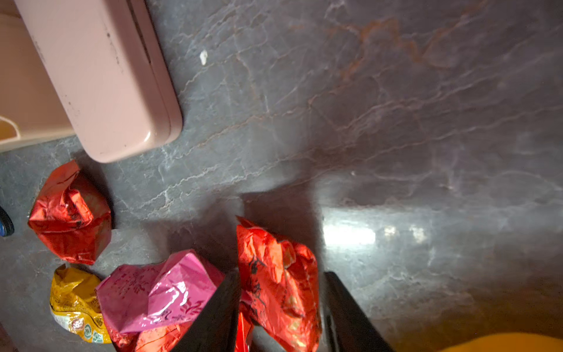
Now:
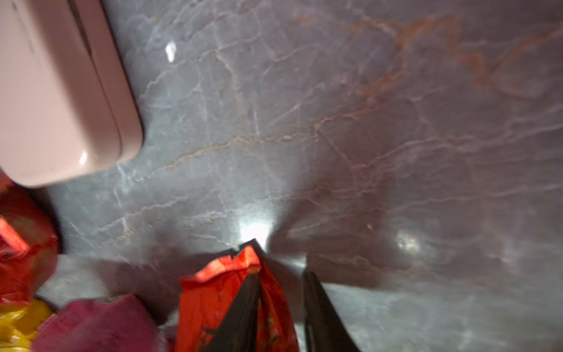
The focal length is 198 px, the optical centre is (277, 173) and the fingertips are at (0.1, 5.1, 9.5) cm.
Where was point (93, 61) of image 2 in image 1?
[152, 68]
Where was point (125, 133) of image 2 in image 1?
[172, 119]
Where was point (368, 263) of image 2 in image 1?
[354, 203]
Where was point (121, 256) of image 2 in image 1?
[163, 224]
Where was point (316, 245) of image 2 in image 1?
[315, 194]
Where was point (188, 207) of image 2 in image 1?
[217, 175]
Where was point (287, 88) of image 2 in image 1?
[287, 76]
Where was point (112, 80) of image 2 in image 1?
[163, 81]
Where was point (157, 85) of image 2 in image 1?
[193, 83]
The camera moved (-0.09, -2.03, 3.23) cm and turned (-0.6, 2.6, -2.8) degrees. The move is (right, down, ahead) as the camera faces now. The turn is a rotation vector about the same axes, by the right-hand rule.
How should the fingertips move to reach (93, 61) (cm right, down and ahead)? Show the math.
Same point in image 1: (152, 68)
Lens distortion: small
Without the rotation = (152, 68) rotated by (0.6, -2.6, 2.8) degrees = (144, 56)
Parallax in x = 144 − 93 = 51 px
Pixels from centre = 144 − 277 = -133 px
Depth = (focal length × move right − pixels from centre × move ahead) / parallax = (198 × (-0.09) − (-133) × 3.23) / 51 = (-17.82 − (-429.59)) / 51 = 411.77 / 51 = 8.1 cm
Right of the camera ≈ -7.6 cm
Down from the camera ≈ -4.3 cm
Offset = (right, down, depth) − fingertips = (-7.6, -4.3, 8.1) − (0.1, 5.1, 9.5) = (-7.7, -9.4, -1.4) cm
Would closing now pinch that exact spot? no
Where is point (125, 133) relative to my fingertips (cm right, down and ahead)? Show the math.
Same point in image 1: (172, 119)
Lens distortion: small
Without the rotation = (172, 119) rotated by (0.6, -2.6, 2.8) degrees = (163, 110)
Parallax in x = 163 − 125 = 38 px
Pixels from centre = 163 − 277 = -114 px
Depth = (focal length × move right − pixels from centre × move ahead) / parallax = (198 × (-0.09) − (-114) × 3.23) / 38 = (-17.82 − (-368.22)) / 38 = 350.4 / 38 = 9.2 cm
Right of the camera ≈ -7.1 cm
Down from the camera ≈ -1.7 cm
Offset = (right, down, depth) − fingertips = (-7.1, -1.7, 9.2) − (0.1, 5.1, 9.5) = (-7.2, -6.8, -0.3) cm
Would closing now pinch that exact spot? no
